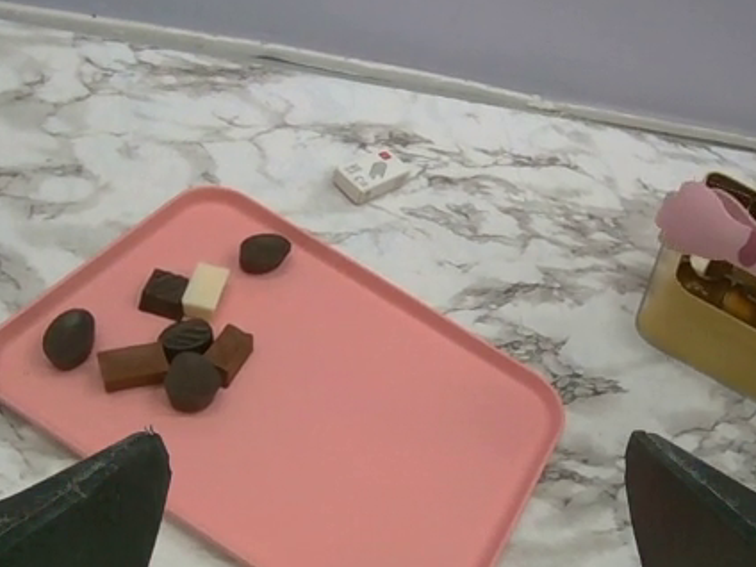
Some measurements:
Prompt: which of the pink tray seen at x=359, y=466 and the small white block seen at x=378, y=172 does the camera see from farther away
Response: The small white block

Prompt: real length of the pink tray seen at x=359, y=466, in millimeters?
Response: Around 310 millimeters

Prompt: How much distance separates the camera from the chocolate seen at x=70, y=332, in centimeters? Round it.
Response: Around 43 centimeters

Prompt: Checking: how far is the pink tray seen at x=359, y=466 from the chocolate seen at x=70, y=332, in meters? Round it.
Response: Around 0.18 meters

